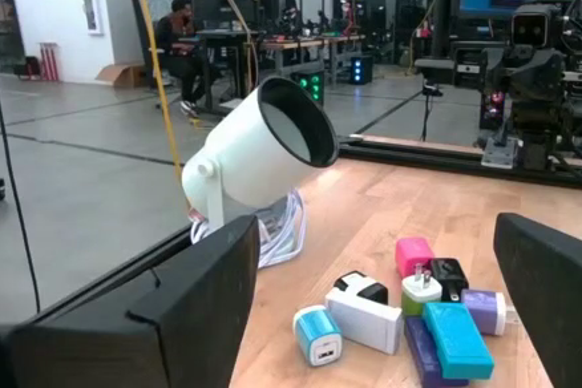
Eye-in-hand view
In the camera's image, would moving the teal charger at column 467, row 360 straight to the right head it toward the white adapter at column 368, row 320? no
If a vertical line swept across the image from left to right, which would it hit last: the white adapter or the teal charger? the teal charger
